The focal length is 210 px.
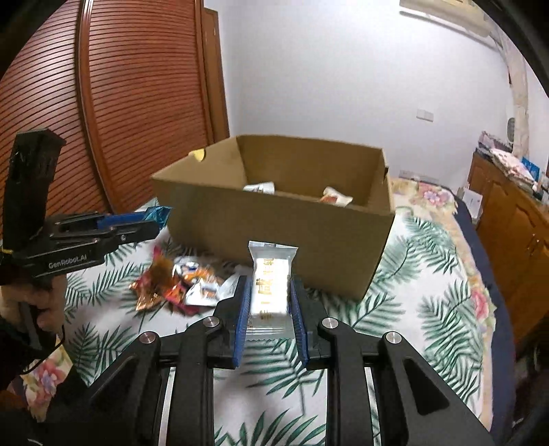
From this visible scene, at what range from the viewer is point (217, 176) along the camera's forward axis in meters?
0.397

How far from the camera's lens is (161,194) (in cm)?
27.2

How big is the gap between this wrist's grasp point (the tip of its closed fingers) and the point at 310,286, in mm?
134

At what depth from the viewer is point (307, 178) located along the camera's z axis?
416mm

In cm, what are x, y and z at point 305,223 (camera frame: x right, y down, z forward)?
(3.3, -0.3, 19.4)

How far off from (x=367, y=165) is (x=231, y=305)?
0.356 meters

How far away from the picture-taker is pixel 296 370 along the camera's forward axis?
0.551 feet

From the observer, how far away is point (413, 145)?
149.7cm

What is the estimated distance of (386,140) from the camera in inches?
62.74

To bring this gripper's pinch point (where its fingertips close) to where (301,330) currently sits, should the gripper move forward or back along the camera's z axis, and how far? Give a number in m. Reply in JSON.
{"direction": "back", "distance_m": 0.053}

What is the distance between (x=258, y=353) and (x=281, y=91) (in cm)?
210.3

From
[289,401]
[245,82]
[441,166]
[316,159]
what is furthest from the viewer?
[245,82]

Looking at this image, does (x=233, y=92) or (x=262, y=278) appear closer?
(x=262, y=278)

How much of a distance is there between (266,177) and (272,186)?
2.7 cm

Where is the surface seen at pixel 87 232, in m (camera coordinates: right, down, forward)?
(-0.146, 0.004, 0.123)

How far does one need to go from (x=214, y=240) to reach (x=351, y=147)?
11.16 inches

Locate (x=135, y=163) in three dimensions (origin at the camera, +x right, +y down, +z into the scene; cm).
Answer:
(-57.5, -27.7, 74.6)

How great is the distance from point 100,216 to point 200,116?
1.100 metres

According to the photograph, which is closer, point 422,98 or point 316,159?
point 316,159

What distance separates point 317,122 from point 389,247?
181.8 centimetres

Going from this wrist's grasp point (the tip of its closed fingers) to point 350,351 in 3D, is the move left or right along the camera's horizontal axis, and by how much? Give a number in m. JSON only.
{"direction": "right", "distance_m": 0.026}

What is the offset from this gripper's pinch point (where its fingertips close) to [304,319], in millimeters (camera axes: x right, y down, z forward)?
(14, 2, -48)

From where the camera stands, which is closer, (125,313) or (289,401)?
(289,401)

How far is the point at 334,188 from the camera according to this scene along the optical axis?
402mm

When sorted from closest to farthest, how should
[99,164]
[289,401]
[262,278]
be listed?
1. [262,278]
2. [289,401]
3. [99,164]

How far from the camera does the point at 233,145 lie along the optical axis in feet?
1.399

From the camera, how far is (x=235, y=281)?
248 mm
